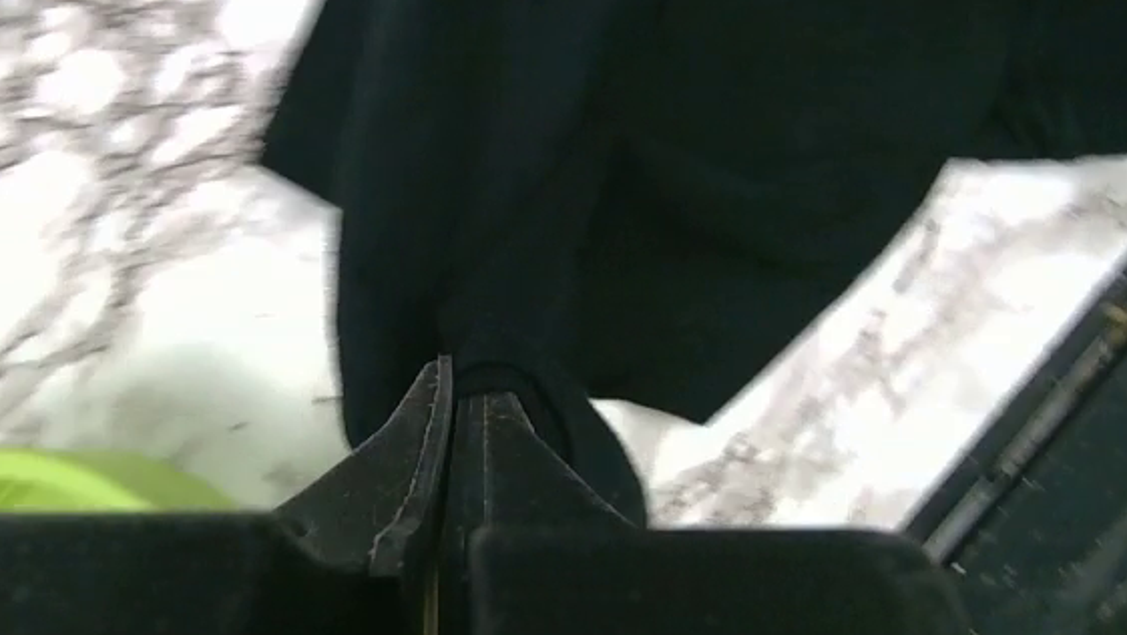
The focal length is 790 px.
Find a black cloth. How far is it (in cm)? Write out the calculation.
Location: (645, 59)
Edges: (264, 156), (1073, 156)
Size in pixels = 1073 - 264 = 809 px
True size ≈ 30.8 cm
Depth = focal length · true size / size in pixels = 790 · 30.8 / 809 = 30.1 cm
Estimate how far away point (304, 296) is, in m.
0.299
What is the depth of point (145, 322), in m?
0.298
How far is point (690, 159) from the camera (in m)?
0.284
